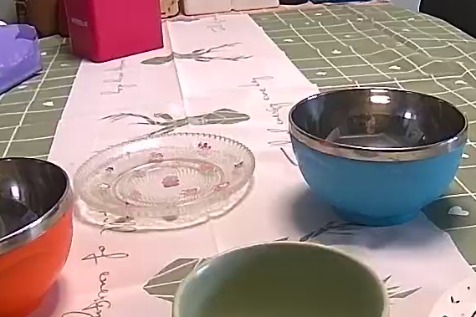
Query: Does this frame include the blue bowl? (Y/N)
Result: Y.
Query: Point to the pink box.
Result: <111, 12>
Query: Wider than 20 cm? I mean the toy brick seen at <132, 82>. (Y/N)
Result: Toy brick not visible.
